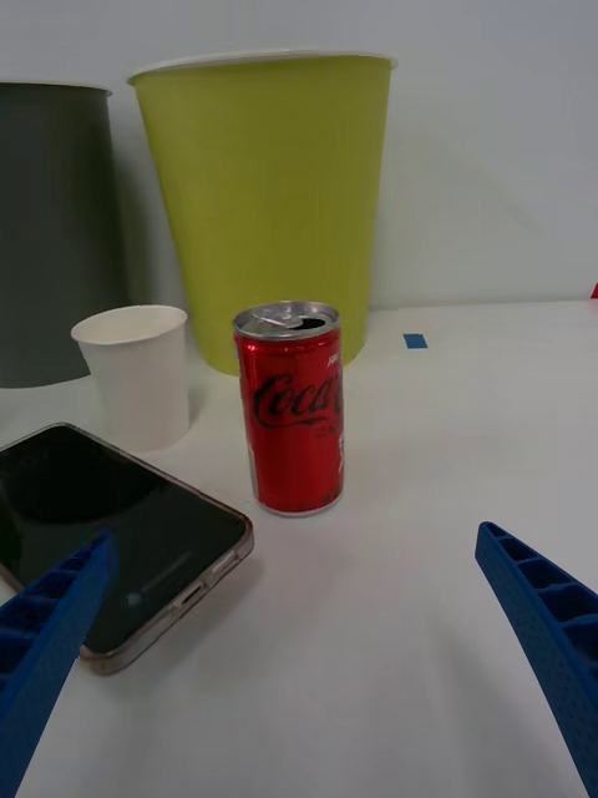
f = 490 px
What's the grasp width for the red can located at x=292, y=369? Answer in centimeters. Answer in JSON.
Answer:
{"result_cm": 4.8}
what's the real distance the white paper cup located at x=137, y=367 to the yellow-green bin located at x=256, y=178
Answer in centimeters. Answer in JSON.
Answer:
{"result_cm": 15.2}
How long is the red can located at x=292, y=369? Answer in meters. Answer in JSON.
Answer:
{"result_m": 0.112}
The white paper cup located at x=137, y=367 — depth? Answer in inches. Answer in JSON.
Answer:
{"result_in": 11.7}
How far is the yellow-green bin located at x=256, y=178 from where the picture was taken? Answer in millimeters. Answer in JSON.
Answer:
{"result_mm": 332}
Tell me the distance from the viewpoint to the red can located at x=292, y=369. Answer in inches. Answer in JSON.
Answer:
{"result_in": 8.6}
